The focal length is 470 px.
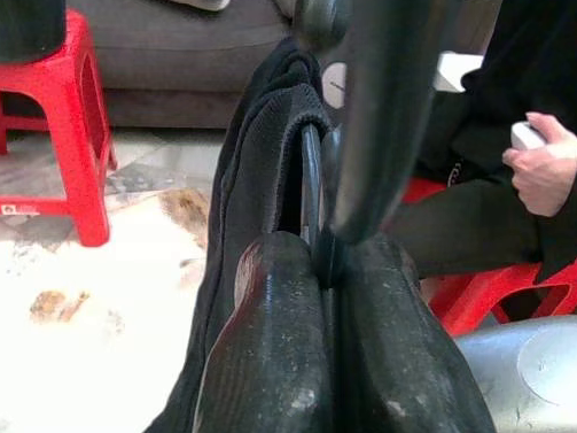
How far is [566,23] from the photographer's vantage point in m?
0.555

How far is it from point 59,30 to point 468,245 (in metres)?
0.756

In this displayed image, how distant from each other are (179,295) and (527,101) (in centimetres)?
74.5

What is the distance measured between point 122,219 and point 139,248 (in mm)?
93

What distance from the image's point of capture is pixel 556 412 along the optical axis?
10.45 inches

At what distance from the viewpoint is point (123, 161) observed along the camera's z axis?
1227 millimetres

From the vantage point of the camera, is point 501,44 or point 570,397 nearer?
point 570,397

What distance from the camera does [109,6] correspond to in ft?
3.420

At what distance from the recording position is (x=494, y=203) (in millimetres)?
624

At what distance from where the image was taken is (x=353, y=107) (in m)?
0.058

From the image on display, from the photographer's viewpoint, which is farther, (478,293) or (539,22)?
(478,293)

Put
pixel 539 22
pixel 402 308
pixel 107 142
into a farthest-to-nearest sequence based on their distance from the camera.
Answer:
pixel 107 142
pixel 539 22
pixel 402 308

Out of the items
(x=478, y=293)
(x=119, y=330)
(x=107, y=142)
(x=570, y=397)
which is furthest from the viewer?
(x=107, y=142)

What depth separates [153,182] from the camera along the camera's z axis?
1.205m

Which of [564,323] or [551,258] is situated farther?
[551,258]

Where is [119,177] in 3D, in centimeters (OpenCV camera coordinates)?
(-43.6, -10.0, 118.4)

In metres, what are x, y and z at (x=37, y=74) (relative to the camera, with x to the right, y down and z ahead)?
(-0.433, -0.245, 0.788)

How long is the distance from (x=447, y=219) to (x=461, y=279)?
5.82 inches

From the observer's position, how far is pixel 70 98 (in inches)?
32.53

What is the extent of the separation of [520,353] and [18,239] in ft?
3.254

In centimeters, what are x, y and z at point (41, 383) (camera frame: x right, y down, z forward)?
(-43.1, 29.0, 78.9)

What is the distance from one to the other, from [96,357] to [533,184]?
0.771m

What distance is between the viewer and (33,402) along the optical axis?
765mm
